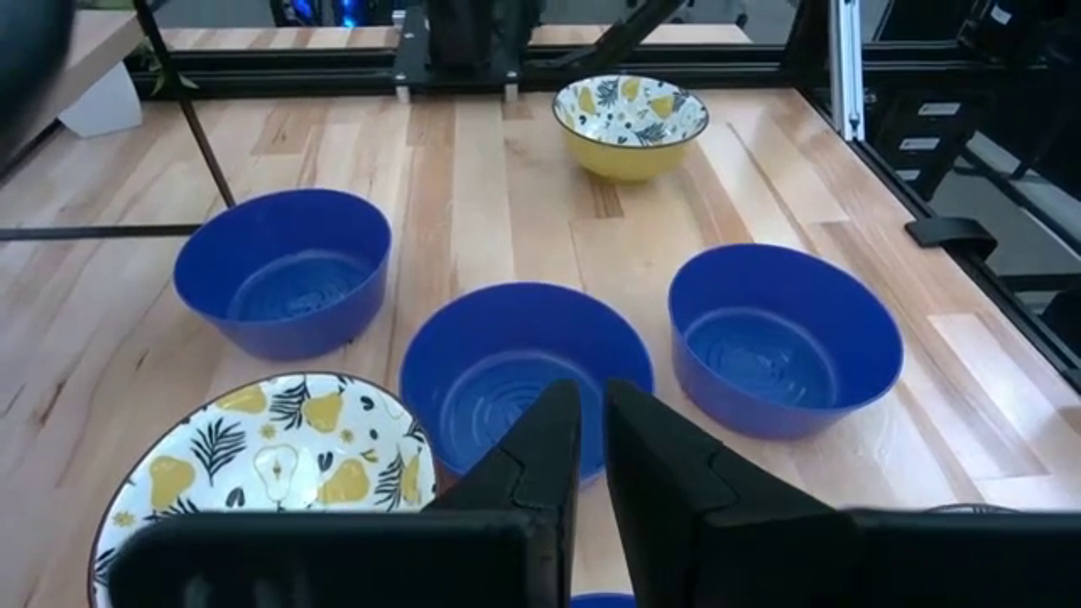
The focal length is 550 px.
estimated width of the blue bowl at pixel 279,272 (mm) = 119
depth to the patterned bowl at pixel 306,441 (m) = 0.262
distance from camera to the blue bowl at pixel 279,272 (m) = 0.380
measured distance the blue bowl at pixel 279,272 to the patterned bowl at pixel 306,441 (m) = 0.164
